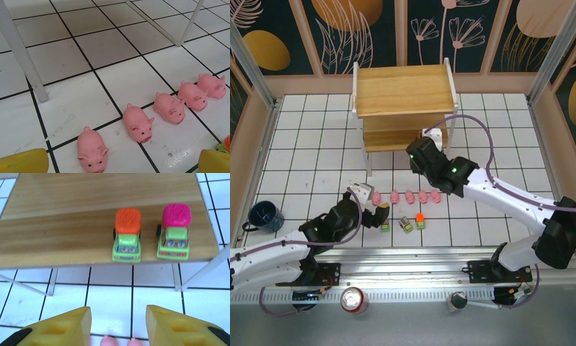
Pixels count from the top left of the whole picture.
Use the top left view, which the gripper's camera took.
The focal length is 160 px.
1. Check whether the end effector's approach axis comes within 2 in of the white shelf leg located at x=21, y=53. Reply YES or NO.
NO.
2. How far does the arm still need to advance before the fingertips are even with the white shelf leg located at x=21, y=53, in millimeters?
93 mm along the approach axis.
